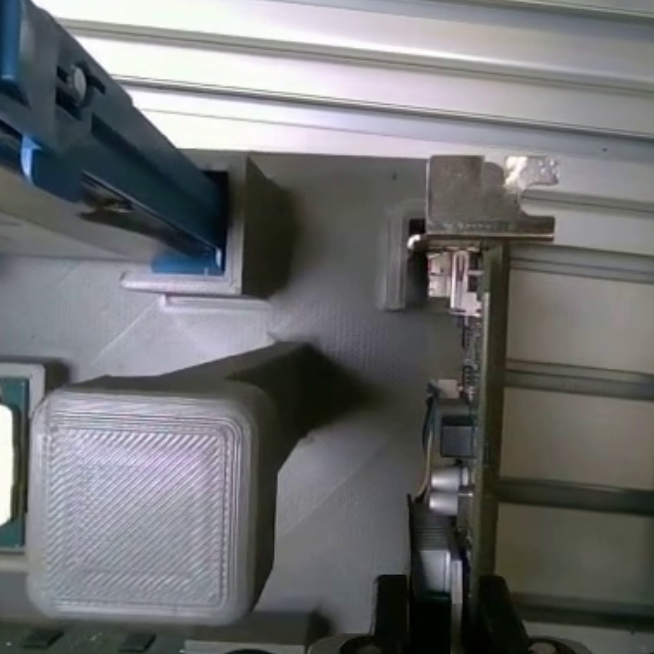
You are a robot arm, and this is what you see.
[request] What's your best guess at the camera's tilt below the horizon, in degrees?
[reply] 85
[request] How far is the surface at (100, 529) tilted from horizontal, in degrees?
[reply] 4
